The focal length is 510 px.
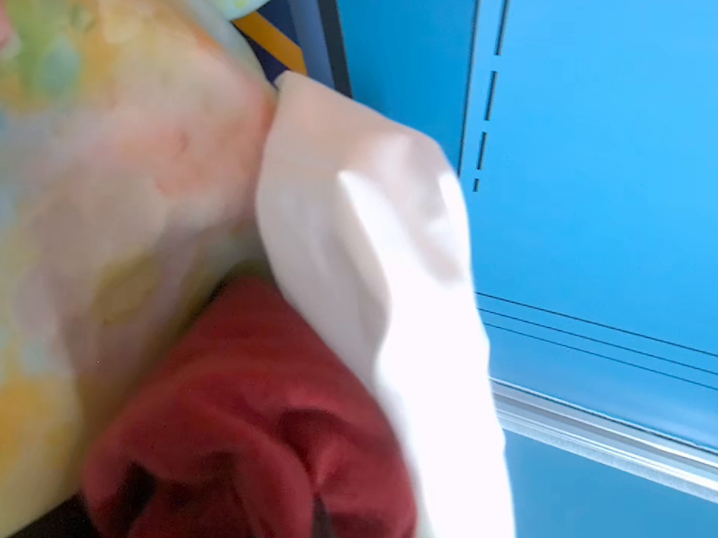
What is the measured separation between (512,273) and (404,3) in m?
0.258

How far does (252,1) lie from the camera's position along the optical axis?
0.210 metres

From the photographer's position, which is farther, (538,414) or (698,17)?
(538,414)

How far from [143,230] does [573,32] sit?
0.195m

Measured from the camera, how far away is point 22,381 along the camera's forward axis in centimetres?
10.4

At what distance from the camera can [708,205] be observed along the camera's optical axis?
0.293m

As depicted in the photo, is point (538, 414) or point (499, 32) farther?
point (538, 414)

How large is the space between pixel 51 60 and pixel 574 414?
2.328 ft

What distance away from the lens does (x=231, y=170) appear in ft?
0.424

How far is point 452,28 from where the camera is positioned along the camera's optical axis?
0.234 m

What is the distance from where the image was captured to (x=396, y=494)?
0.336ft

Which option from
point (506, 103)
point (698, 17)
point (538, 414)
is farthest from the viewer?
point (538, 414)

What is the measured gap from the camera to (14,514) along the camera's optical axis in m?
0.110

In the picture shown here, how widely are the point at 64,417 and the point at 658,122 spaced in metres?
0.265

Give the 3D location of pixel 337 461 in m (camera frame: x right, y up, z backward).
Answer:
(-0.005, -0.033, -0.095)

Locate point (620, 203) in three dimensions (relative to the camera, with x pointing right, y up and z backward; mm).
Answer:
(148, 36, -314)

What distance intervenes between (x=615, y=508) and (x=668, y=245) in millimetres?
454

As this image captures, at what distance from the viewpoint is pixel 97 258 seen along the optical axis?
11.0 centimetres

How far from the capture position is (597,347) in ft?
1.688

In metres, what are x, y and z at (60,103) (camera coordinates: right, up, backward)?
(-0.060, 0.031, -0.094)

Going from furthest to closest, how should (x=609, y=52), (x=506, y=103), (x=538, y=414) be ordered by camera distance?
(x=538, y=414) > (x=506, y=103) > (x=609, y=52)

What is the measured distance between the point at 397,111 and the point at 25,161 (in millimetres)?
228

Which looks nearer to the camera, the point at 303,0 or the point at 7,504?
the point at 7,504
